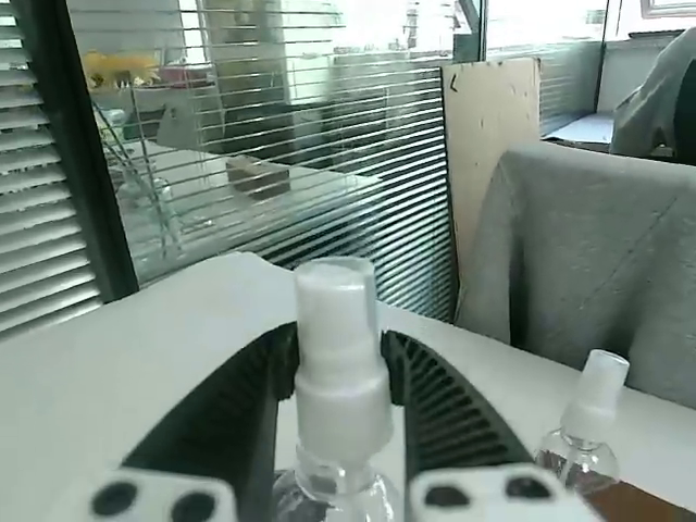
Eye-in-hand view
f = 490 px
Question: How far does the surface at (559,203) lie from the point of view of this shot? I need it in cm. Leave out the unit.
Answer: 48.6

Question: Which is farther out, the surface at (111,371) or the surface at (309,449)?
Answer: surface at (111,371)

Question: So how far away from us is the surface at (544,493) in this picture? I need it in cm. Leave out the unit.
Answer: 7.7

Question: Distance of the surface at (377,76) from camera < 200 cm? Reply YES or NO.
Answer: YES

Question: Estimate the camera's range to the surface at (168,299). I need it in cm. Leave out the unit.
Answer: 66.8

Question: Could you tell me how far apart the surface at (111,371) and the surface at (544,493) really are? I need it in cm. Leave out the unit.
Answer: 53.9

